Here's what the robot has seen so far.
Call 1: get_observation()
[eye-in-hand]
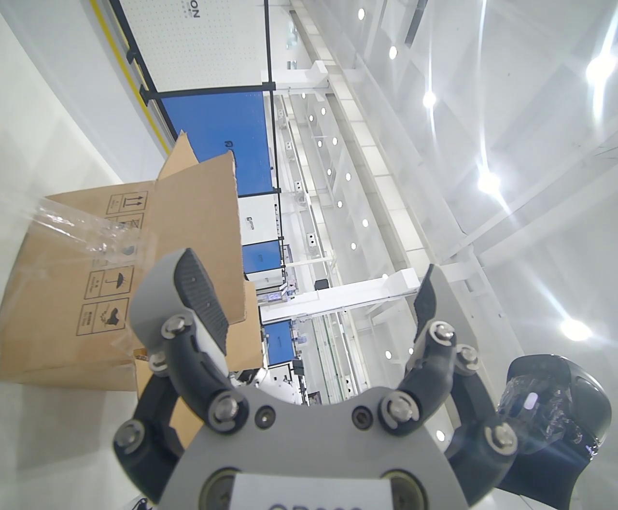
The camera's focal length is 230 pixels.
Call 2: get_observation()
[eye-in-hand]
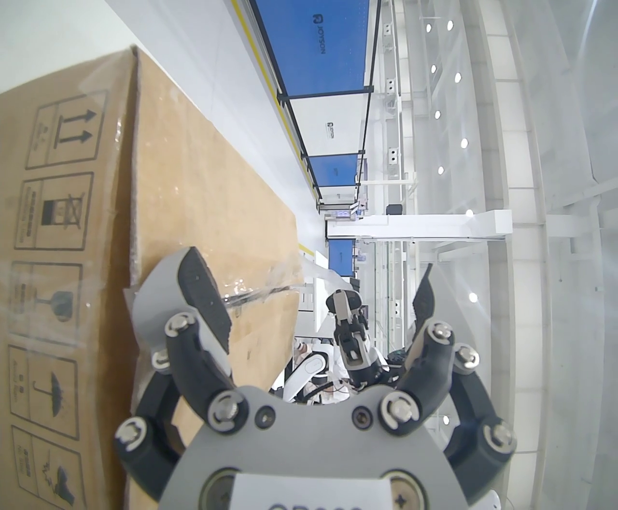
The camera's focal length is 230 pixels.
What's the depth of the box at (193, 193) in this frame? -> around 0.4 ft
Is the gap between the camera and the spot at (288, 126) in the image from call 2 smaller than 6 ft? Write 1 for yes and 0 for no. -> 0
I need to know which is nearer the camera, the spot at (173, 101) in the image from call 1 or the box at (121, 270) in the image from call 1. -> the box at (121, 270) in the image from call 1
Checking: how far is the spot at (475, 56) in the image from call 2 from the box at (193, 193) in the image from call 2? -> around 23.3 ft
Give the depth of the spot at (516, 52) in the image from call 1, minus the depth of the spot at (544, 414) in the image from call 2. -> -2.5 ft
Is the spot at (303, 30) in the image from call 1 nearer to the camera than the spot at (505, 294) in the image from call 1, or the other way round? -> the spot at (505, 294) in the image from call 1
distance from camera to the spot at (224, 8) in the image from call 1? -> around 5.1 ft
